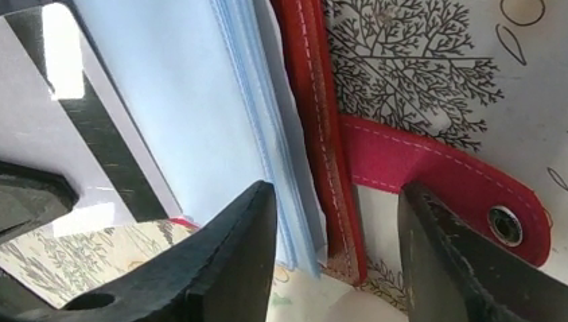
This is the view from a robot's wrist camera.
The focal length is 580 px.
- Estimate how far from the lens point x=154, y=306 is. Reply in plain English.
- The depth of point x=154, y=306 is 0.072 meters.
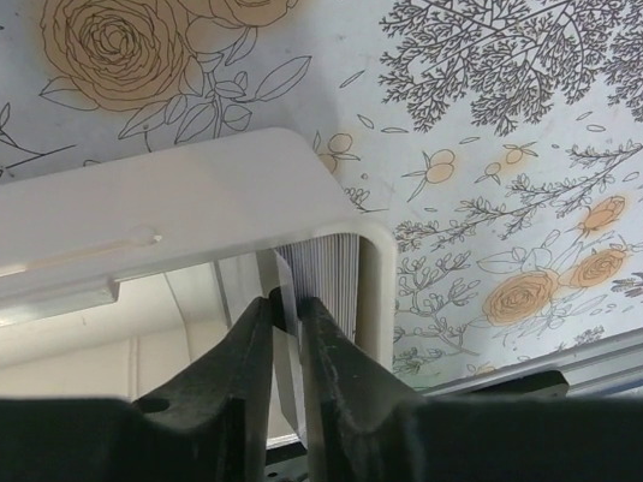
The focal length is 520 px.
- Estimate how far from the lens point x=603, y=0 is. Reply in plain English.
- The depth of point x=603, y=0 is 0.171 meters.
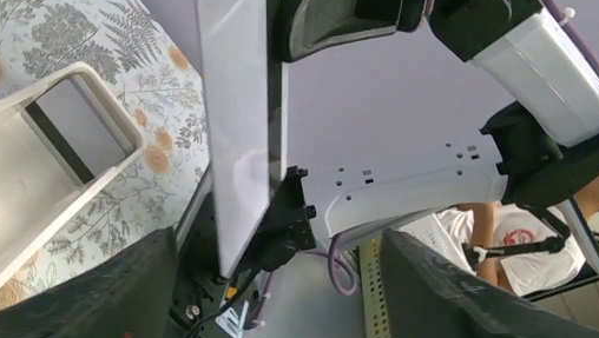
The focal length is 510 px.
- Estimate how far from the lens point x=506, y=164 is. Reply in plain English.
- The depth of point x=506, y=164 is 0.474 meters.
